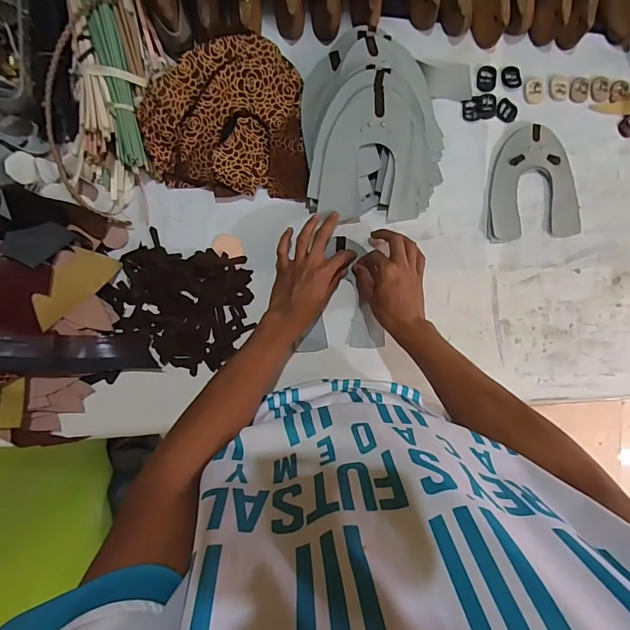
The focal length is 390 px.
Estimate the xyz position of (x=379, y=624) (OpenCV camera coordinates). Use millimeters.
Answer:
(28, 134, 171)

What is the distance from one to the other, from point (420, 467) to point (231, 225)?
16.81 inches

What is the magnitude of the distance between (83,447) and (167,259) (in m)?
0.570

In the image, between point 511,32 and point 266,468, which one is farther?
point 511,32

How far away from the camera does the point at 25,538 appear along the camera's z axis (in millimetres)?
744

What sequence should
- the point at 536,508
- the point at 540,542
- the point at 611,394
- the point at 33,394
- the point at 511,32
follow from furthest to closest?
the point at 611,394 → the point at 511,32 → the point at 33,394 → the point at 536,508 → the point at 540,542

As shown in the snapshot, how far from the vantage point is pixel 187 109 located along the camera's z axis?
515mm

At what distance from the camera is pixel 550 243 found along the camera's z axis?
63.2 centimetres

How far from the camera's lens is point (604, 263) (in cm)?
64.7

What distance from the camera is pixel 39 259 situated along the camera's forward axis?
18.58 inches

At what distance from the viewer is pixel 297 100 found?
551mm

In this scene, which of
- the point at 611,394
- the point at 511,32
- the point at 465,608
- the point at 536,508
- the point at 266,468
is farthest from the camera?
the point at 611,394

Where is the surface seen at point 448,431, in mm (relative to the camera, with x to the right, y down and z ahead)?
(111, 97, 329)

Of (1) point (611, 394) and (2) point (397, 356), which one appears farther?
(1) point (611, 394)

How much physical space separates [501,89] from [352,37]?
0.797 feet

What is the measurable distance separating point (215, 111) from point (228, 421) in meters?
0.402

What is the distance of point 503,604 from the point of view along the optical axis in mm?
181

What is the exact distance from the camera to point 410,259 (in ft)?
1.733

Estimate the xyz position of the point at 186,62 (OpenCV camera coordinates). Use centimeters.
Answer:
(-16.5, -32.3, 50.5)

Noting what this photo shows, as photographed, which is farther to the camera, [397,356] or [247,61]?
[397,356]

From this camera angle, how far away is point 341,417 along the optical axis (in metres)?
0.319

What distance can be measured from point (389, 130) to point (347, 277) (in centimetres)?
20.9

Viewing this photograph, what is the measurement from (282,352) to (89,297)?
267 millimetres
